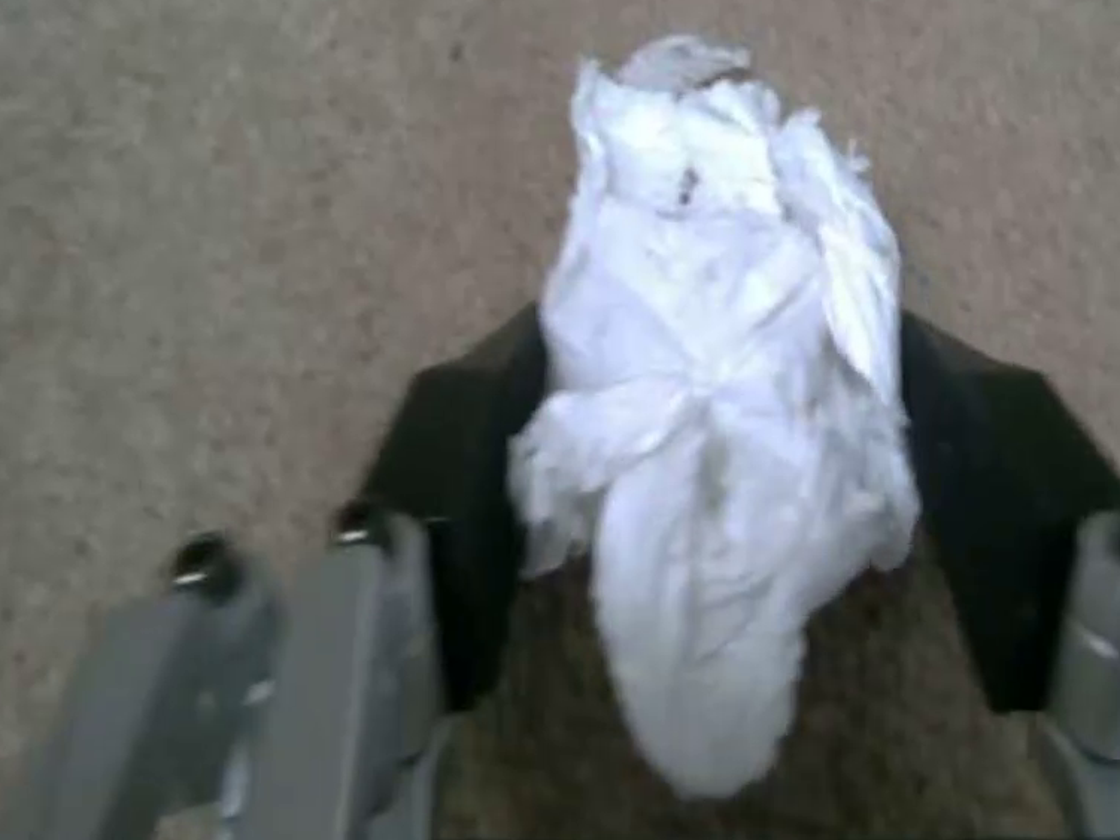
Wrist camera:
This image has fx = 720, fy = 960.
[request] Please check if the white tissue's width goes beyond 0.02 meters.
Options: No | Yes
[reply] Yes
